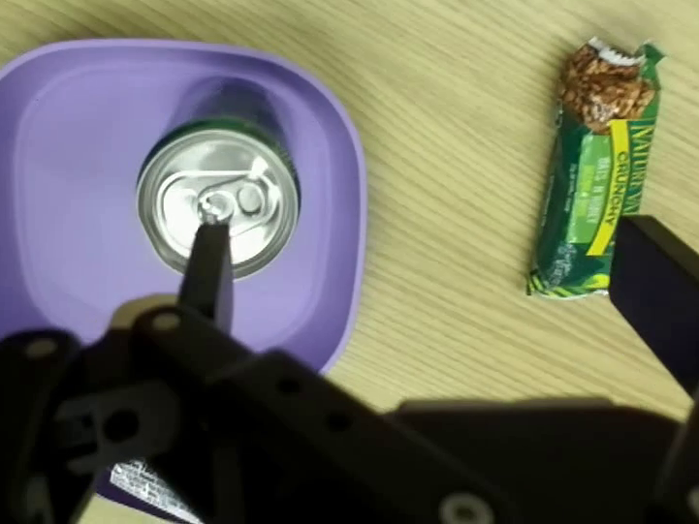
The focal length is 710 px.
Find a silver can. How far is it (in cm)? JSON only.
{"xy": [216, 178], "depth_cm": 23.3}
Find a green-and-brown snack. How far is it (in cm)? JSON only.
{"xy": [608, 91], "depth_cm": 31.0}
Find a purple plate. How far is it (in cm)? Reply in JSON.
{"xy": [74, 110], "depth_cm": 33.2}
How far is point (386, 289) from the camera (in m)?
0.367
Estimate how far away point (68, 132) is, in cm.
33.6
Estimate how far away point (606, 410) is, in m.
0.096
